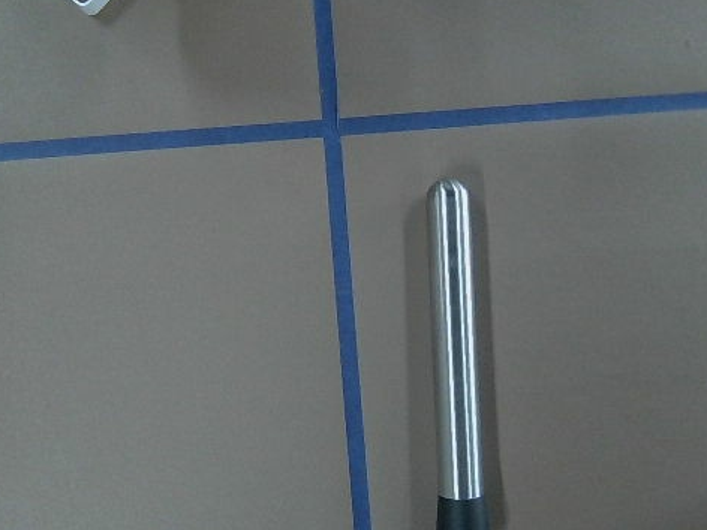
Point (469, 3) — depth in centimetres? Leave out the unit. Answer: 40.2
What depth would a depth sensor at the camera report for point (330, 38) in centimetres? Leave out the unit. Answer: 39.8
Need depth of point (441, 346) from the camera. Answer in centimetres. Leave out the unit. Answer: 38.5
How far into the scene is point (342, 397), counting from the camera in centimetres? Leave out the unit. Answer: 39.4
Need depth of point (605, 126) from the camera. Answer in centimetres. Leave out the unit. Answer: 40.3
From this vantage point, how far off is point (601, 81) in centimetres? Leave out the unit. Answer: 40.3
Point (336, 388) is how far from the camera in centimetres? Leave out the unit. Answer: 39.4
